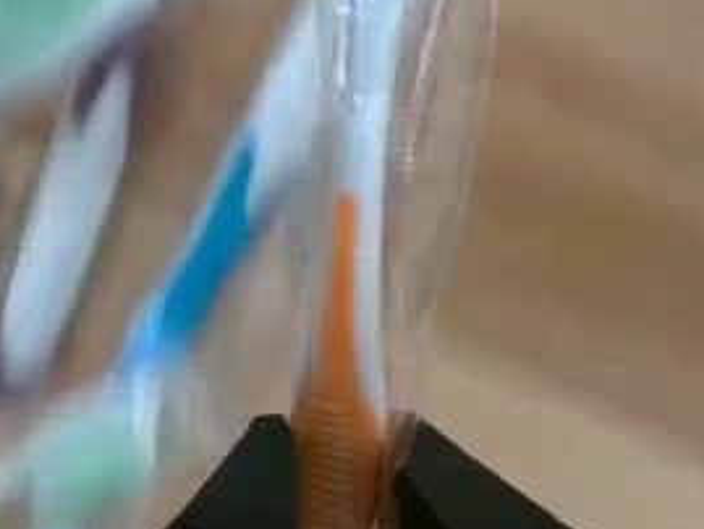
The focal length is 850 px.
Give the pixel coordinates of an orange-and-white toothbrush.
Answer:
(359, 221)

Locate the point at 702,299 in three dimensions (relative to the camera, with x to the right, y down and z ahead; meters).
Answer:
(0.056, 0.006, 0.141)

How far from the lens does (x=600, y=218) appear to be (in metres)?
0.141

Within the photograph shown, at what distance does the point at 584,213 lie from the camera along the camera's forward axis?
5.55 inches

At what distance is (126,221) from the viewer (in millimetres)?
152

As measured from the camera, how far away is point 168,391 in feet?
0.520

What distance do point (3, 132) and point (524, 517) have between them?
0.115 meters

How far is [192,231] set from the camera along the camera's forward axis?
15.1cm

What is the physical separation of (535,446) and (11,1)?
0.118 metres

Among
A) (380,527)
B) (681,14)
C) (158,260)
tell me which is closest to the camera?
(380,527)

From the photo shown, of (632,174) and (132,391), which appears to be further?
(132,391)

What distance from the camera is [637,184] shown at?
0.455 feet

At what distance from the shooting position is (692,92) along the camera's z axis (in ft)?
0.442

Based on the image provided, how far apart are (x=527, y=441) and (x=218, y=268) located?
63mm

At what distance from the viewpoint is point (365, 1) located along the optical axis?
13.8cm

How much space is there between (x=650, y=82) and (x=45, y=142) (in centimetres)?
10.1

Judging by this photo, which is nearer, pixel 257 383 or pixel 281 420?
pixel 281 420

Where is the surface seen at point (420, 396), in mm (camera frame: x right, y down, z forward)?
(12, 24, 152)
